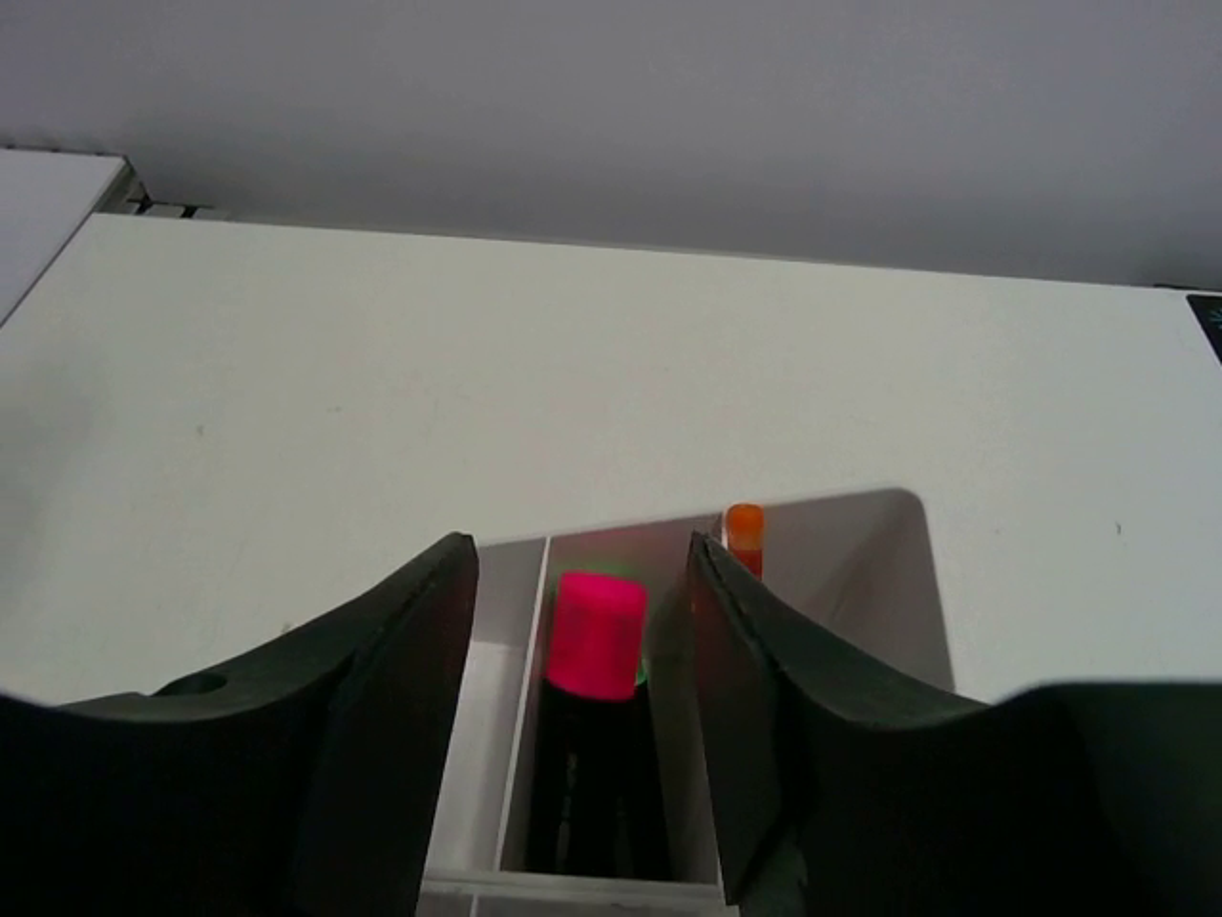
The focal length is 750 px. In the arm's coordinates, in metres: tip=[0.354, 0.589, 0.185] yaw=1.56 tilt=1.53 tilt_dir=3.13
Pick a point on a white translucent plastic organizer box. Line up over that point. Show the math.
White translucent plastic organizer box: at (846, 558)
Where the gripper would land: (575, 696)
Error right in the picture ≈ 0.077 m
Error up in the picture ≈ 0.034 m
Picture right, in the arm's axes = (cos(yaw), sin(yaw)) = (cos(1.56), sin(1.56)) = (0.011, 1.000)
Picture up, in the arm's axes = (-sin(yaw), cos(yaw)) = (-1.000, 0.011)
Move = error right × picture right + error up × picture up = 0.077 × (0.011, 1.000) + 0.034 × (-1.000, 0.011) = (-0.033, 0.077) m
New position = tip + move = (0.354, 0.589) + (-0.033, 0.077) = (0.321, 0.666) m
Length of the move = √((-0.033)² + 0.077²) = 0.084 m
Lined up to begin with (within 0.02 m)? 0.084 ≥ 0.02, so no
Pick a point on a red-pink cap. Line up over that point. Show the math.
Red-pink cap: at (600, 610)
Where the gripper would land: (575, 696)
Error right in the picture ≈ 0.006 m
Error up in the picture ≈ 0.020 m
Picture right, in the arm's axes = (cos(yaw), sin(yaw)) = (cos(1.56), sin(1.56)) = (0.011, 1.000)
Picture up, in the arm's axes = (-sin(yaw), cos(yaw)) = (-1.000, 0.011)
Move = error right × picture right + error up × picture up = 0.006 × (0.011, 1.000) + 0.020 × (-1.000, 0.011) = (-0.020, 0.006) m
New position = tip + move = (0.354, 0.589) + (-0.020, 0.006) = (0.334, 0.595) m
Length of the move = √((-0.020)² + 0.006²) = 0.021 m
Lined up to begin with (within 0.02 m)? 0.021 ≥ 0.02, so no
